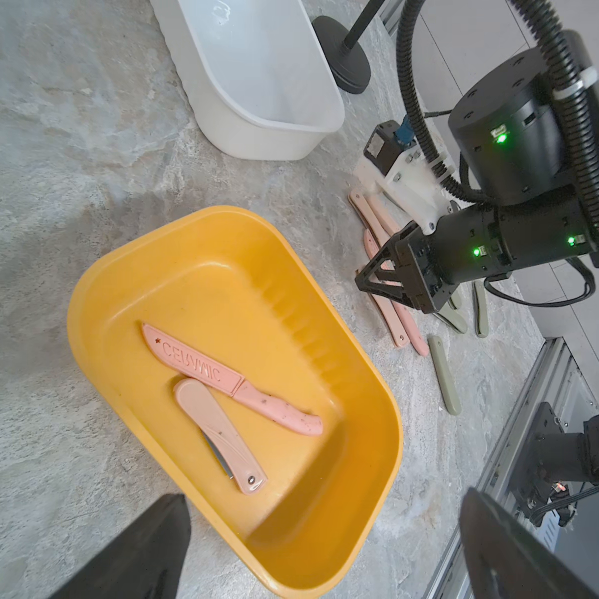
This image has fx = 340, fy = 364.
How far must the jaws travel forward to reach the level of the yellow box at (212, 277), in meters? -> approx. 0.208 meters
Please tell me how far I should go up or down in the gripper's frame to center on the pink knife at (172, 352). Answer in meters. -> 0.050 meters down
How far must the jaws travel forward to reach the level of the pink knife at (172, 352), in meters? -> approx. 0.149 meters
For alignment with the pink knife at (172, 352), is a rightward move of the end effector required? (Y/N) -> N
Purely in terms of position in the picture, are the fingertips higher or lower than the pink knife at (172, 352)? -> lower
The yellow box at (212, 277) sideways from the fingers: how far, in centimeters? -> 10.0 centimeters to the left
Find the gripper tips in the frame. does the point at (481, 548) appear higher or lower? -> lower
